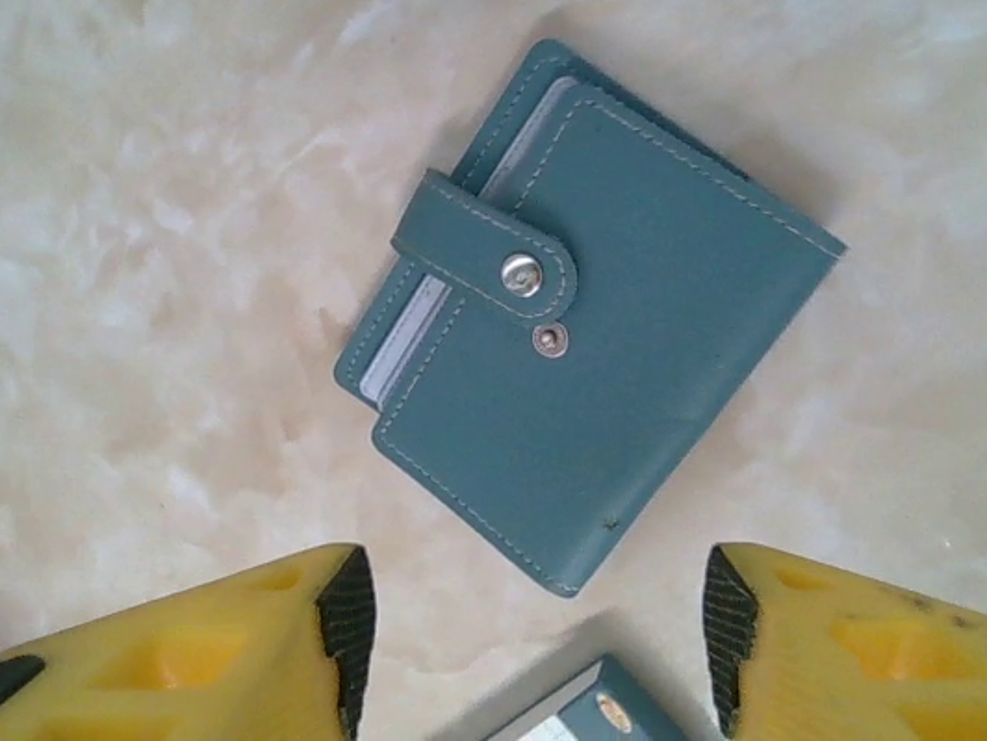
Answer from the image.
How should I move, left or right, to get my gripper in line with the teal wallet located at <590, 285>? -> Right
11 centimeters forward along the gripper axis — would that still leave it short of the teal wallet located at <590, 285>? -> No
